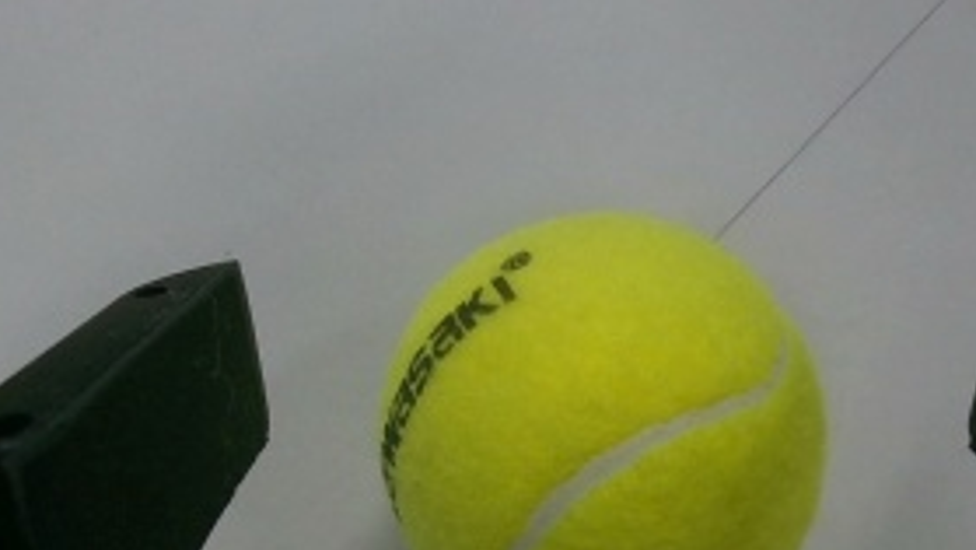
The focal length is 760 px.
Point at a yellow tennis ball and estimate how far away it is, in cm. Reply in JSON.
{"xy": [610, 436], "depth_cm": 8.6}
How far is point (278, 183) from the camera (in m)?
0.159
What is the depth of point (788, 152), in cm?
17.3
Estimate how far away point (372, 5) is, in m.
0.179
